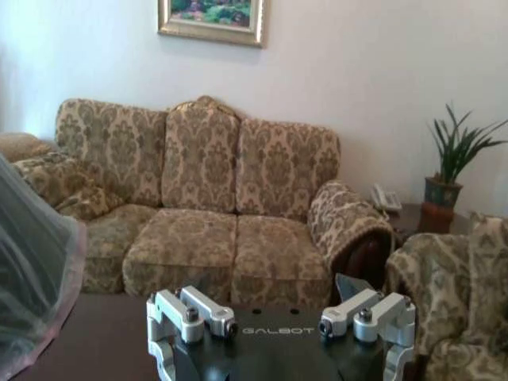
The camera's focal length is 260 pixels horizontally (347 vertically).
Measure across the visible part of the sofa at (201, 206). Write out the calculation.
Physical span ≈ 114.2 cm
Opposite edges: (195, 281), (210, 97)
Span in pixels = √((210 − 195)² + (281 − 97)²) = 185 px
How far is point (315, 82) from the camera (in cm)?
210.0
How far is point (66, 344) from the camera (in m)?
0.770
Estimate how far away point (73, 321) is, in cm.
84.7
